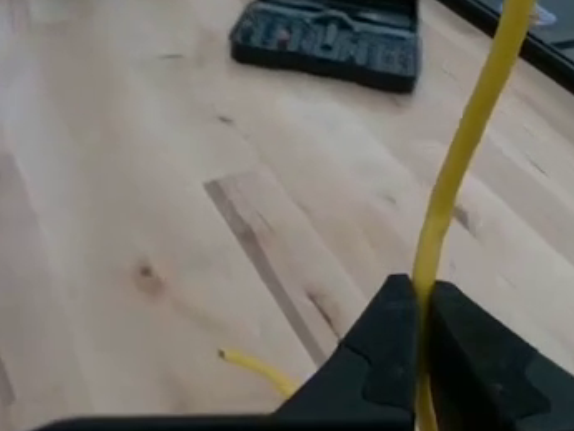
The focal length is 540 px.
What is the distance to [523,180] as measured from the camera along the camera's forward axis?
36.7cm

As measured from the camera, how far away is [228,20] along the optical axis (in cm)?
50.3

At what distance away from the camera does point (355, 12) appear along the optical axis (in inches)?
21.47

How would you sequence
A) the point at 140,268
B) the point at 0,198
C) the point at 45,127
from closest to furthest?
the point at 140,268 → the point at 0,198 → the point at 45,127

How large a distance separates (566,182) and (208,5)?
0.359 m

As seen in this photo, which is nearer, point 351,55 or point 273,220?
point 273,220

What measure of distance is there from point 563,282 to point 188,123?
0.264 metres

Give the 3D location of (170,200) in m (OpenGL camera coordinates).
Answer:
(-0.066, 0.009, -0.327)

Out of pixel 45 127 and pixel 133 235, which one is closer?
pixel 133 235

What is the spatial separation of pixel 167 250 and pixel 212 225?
0.029 meters

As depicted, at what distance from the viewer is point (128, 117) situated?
0.382 metres

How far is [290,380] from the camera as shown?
0.248 m

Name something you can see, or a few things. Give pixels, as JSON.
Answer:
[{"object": "yellow cord", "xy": [473, 137]}]

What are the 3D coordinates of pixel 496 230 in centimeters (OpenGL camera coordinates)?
(13.3, -1.0, -32.8)

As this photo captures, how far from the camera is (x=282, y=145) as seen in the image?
375 mm

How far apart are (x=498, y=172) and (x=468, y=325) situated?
322mm

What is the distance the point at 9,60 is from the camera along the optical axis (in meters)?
0.420

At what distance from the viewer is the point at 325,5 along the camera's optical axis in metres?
0.549
